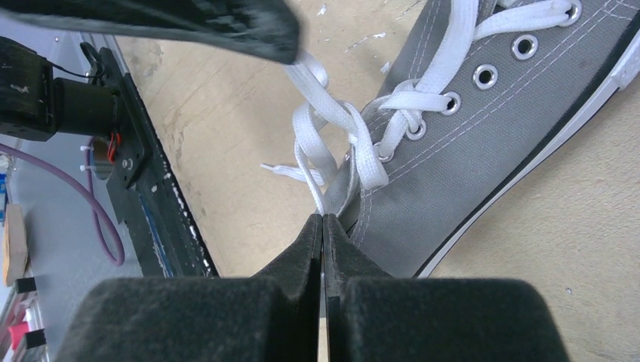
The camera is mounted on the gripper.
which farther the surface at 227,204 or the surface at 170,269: the surface at 170,269
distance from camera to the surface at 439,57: 12.1 cm
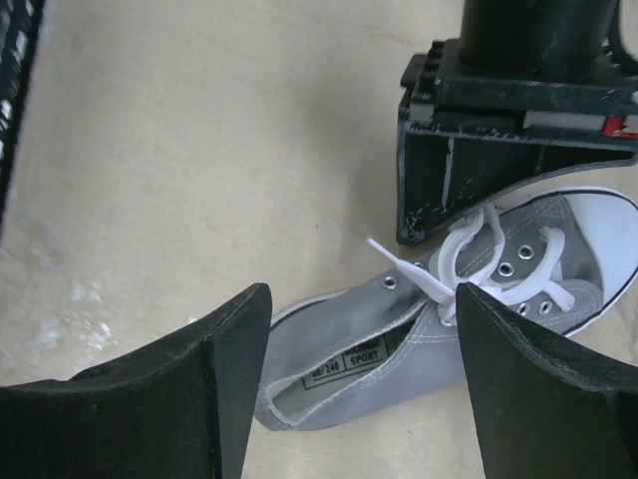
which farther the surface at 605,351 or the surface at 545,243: the surface at 605,351
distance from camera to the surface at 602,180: 28.5 cm
